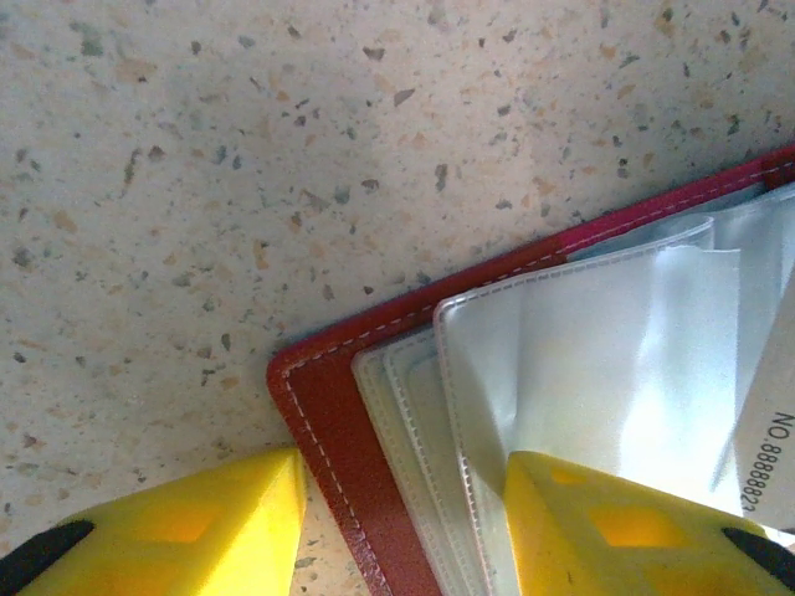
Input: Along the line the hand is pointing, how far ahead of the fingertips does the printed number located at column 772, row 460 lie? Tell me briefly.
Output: 12 millimeters from the fingertips.
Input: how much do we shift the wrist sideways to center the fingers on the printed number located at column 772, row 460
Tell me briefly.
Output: 81 millimeters to the right, approximately.
